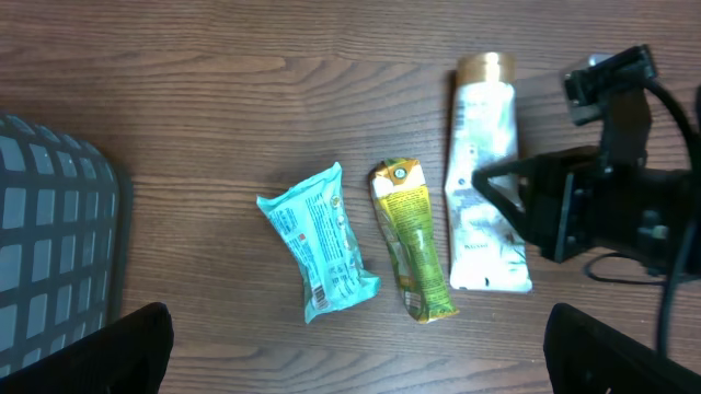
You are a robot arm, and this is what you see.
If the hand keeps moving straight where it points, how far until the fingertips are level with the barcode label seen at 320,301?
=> 0.174 m.
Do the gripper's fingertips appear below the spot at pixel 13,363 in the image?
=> No.
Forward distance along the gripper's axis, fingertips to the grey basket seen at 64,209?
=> 0.143 m.
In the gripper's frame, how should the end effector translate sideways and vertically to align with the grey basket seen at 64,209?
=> 0.198 m to the left, 0.041 m down.
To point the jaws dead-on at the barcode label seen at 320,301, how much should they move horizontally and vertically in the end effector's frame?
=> 0.028 m to the left, 0.151 m down.
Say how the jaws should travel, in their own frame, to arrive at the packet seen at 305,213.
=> 0.042 m to the left, 0.079 m down, 0.207 m forward.
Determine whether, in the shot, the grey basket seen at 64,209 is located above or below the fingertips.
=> Above.
